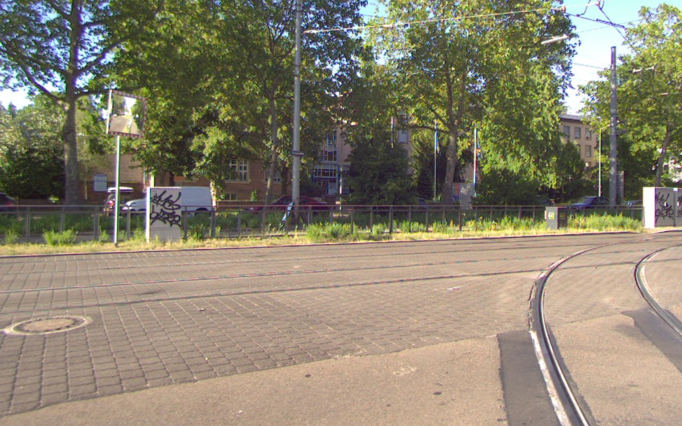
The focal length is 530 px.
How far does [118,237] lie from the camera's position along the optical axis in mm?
12722

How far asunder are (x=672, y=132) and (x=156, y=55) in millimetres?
38469

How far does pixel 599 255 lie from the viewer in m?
11.2

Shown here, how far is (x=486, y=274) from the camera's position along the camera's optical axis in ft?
27.3

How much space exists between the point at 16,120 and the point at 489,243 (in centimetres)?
3638

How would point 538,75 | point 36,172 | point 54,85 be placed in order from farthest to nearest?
point 538,75 → point 36,172 → point 54,85

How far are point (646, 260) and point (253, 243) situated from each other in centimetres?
829

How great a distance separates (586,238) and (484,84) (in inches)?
611

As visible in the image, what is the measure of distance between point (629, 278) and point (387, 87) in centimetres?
2376

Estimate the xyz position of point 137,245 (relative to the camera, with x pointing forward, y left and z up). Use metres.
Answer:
(11.61, 4.41, -0.66)

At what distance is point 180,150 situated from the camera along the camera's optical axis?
48.0 metres

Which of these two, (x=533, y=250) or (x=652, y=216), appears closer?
(x=533, y=250)

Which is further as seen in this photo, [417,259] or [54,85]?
[54,85]

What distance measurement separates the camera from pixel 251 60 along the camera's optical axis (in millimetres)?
24696

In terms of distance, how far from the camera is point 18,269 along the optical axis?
27.5 ft

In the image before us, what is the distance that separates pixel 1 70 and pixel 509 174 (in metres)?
27.7

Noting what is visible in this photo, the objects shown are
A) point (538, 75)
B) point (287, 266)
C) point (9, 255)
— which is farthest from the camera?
point (538, 75)

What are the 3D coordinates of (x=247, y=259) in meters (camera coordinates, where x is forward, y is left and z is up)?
(9.66, 1.69, -0.81)

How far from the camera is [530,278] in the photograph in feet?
26.7

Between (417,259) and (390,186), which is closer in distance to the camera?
(417,259)

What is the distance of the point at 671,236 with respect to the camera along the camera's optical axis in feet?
52.3

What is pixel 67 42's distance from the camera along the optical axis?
2185cm

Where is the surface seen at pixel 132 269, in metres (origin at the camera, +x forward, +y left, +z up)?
(8.48, 3.29, -0.86)
